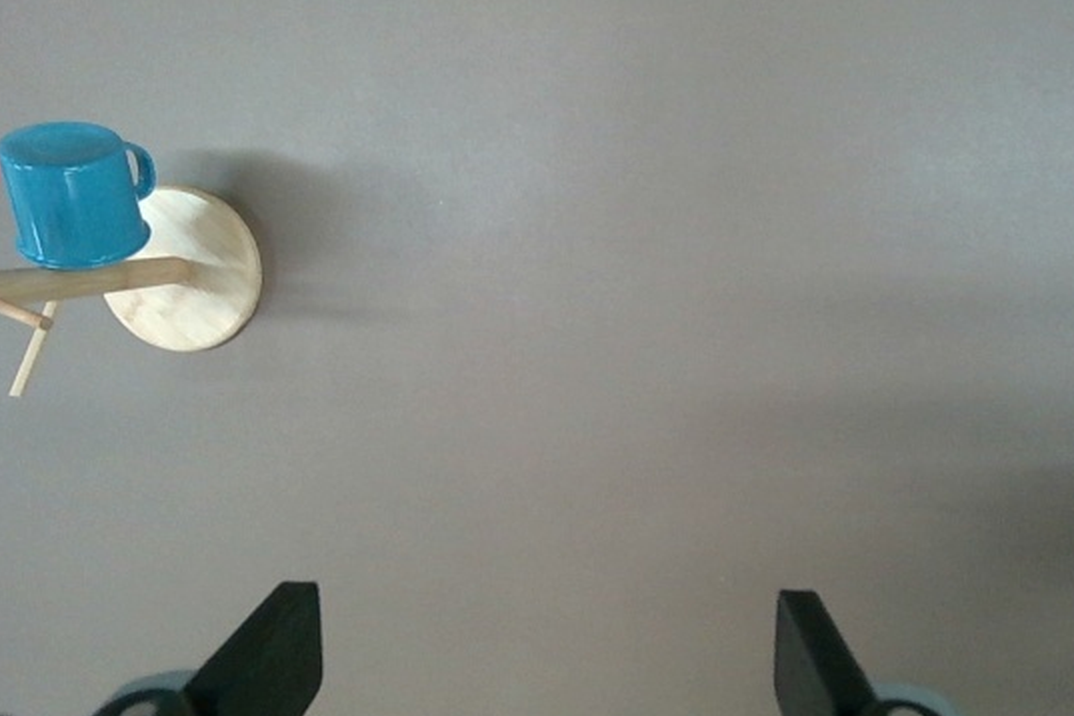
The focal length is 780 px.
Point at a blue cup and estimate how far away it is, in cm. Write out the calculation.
Pixel: (75, 187)
Edge pixels: (69, 123), (93, 267)
Apparent size = √((93 − 69)² + (267 − 123)²) = 146 px
True size ≈ 8.9 cm
Depth = focal length × true size ÷ apparent size = 780 × 8.9 ÷ 146 = 47.5 cm
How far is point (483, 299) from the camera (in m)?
0.613
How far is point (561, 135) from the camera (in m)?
0.590
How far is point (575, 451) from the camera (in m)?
0.629
